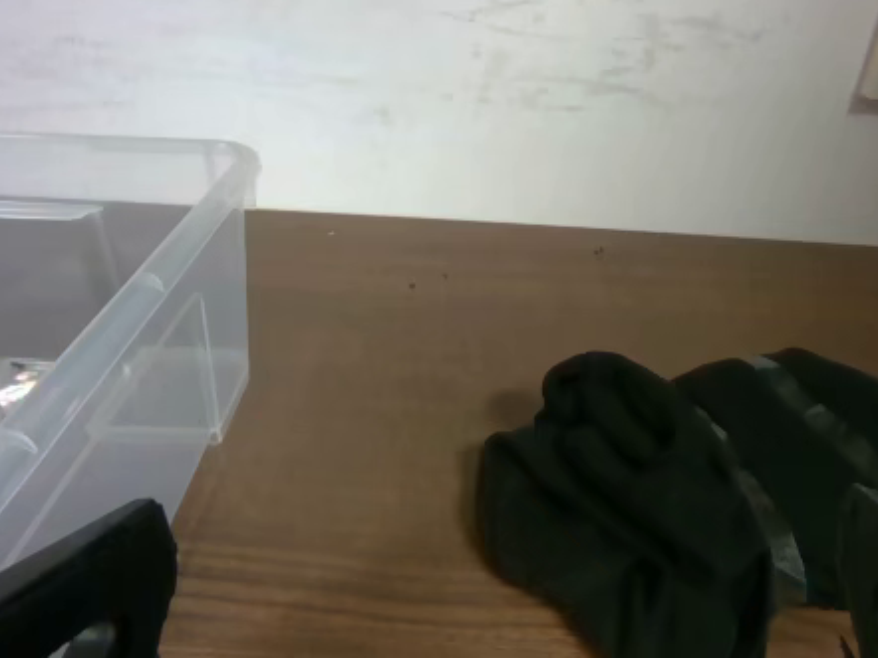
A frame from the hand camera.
> If the camera pans steadily, which direction, right or left, makes the container located at (68, 249) drop out of view soonest?
A. left
B. right
B
> If this photo were printed and then turned round through a half circle, which side would the black garment located at (614, 517) be on, right or left?
A. right
B. left
B
> If the container located at (68, 249) were pushed directly away from the centre of the photo, which way would it move in the image, left or right?
A. right
B. left
B
